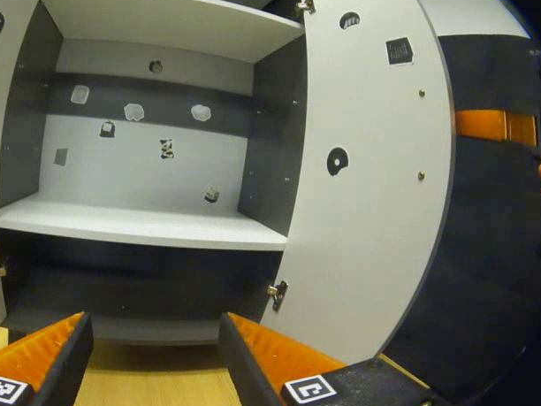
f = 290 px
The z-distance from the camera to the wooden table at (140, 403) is 0.33 meters.
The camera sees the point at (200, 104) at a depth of 0.60 meters.
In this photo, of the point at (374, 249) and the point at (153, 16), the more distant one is the point at (153, 16).
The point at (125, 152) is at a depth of 0.55 meters.
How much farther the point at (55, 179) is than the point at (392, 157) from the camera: 0.18 meters.
